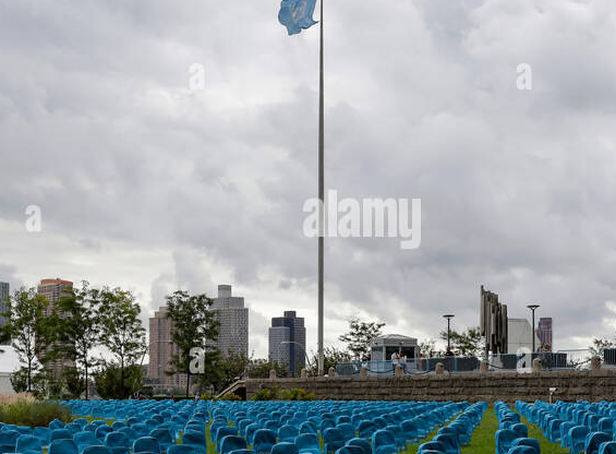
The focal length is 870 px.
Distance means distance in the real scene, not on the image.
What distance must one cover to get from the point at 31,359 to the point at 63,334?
3934 millimetres

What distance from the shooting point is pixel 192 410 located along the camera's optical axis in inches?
1330

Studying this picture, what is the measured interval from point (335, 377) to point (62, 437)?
136 ft

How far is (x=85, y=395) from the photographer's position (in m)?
67.6

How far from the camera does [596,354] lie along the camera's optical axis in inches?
1777

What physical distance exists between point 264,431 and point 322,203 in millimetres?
37633

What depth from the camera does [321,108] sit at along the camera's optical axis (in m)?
57.2

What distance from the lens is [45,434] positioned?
2197cm

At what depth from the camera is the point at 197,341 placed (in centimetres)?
7377

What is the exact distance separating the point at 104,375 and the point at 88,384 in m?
10.9

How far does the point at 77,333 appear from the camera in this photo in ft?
222

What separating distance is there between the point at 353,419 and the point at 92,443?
28.9ft

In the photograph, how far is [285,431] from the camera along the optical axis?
66.4ft

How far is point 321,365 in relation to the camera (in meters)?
58.0

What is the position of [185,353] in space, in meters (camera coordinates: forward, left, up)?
(71.83, 9.98, -10.43)

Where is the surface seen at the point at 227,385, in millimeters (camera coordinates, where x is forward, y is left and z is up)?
(75919, 6990, -13929)

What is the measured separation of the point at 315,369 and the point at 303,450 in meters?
58.5

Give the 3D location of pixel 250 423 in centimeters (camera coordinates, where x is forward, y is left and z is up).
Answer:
(2294, 152, -524)
